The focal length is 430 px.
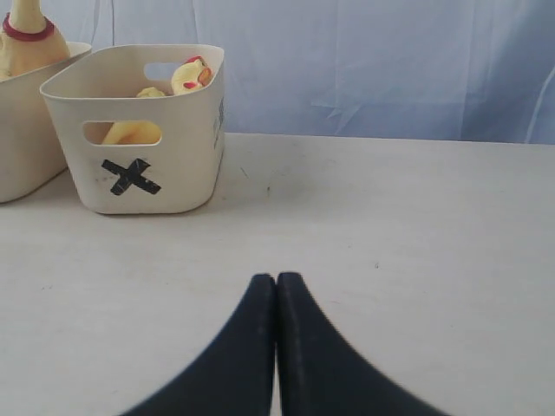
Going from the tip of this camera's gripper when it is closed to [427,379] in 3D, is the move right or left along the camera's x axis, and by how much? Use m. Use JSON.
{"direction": "right", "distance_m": 0.107}

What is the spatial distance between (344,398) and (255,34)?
76.4cm

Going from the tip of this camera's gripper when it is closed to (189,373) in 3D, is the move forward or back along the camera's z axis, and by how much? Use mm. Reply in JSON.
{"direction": "back", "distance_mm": 49}

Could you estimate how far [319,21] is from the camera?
0.73 meters

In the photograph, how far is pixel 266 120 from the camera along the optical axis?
84.6 centimetres

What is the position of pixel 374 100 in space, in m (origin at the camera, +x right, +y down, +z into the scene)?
(0.180, -0.164, 0.785)

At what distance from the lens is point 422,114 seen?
783 millimetres

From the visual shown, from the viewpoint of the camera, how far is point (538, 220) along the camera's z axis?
48.3 centimetres

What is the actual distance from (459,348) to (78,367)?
28.8 cm

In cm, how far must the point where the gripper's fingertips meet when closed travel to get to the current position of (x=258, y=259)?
30.8

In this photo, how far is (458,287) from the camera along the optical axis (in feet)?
1.28

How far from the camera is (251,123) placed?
857 mm

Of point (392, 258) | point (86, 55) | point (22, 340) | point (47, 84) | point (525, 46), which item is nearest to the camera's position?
point (22, 340)

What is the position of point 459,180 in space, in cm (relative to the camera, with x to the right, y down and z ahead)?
(24.1, -1.3, 56.5)

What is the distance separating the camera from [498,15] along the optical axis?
26.69 inches

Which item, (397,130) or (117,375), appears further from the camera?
(397,130)

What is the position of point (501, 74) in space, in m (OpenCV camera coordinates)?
(0.379, -0.194, 0.724)

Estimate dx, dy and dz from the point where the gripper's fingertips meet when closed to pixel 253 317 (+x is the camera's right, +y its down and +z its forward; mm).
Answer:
(-6, -7, -30)

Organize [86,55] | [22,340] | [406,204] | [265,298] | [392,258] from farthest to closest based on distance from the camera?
1. [86,55]
2. [406,204]
3. [392,258]
4. [22,340]
5. [265,298]

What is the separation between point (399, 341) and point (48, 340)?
277 mm

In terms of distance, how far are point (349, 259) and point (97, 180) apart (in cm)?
28.0

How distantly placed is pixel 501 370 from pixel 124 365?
278 mm

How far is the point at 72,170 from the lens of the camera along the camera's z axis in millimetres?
467

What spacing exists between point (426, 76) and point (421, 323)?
518 mm

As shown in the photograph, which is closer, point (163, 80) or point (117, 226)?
point (117, 226)

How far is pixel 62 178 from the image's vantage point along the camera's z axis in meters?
0.58

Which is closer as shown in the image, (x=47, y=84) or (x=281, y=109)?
(x=47, y=84)
